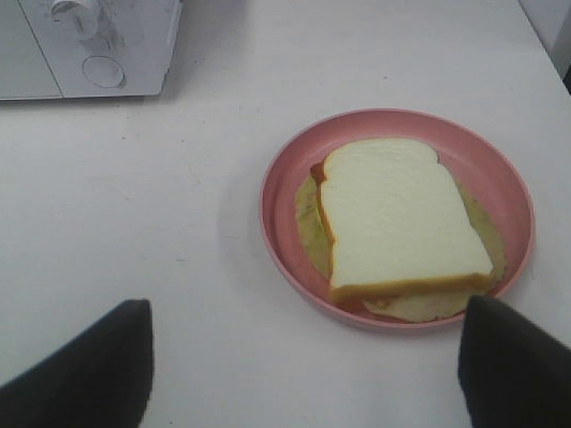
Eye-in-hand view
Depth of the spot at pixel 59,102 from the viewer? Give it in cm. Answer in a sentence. The spot at pixel 59,102 is at a depth of 54.2 cm.
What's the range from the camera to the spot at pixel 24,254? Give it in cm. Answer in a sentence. The range from the camera to the spot at pixel 24,254 is 43.4 cm.
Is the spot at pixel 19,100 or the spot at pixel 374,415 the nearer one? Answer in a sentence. Depth-wise, of the spot at pixel 19,100 and the spot at pixel 374,415, the nearer is the spot at pixel 374,415.
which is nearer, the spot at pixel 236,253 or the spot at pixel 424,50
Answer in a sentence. In the comparison between the spot at pixel 236,253 and the spot at pixel 424,50, the closer to the camera is the spot at pixel 236,253.
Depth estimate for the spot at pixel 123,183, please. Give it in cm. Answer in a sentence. The distance from the camera to the spot at pixel 123,183 comes out to 47.5 cm.
